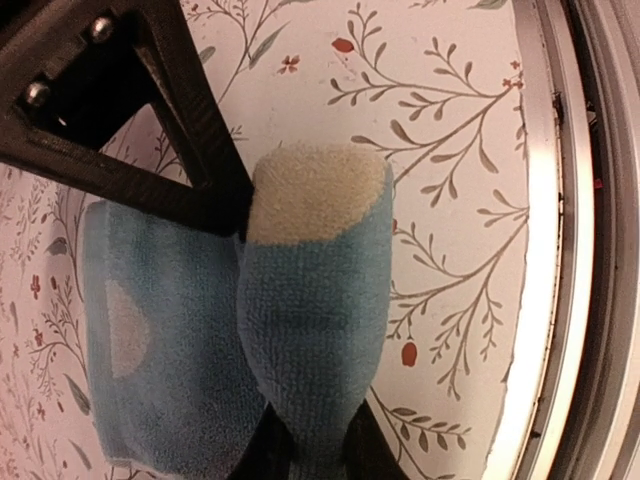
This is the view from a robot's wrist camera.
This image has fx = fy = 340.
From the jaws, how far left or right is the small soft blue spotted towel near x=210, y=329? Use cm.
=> Left 3.9 cm.
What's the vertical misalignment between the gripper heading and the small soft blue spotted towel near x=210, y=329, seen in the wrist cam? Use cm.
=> Up 0.6 cm.
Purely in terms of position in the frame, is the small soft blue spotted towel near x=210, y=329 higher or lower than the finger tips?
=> Higher.
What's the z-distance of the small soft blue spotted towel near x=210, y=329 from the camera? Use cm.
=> 11.6 cm.
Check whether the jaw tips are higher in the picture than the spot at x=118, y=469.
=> Yes.
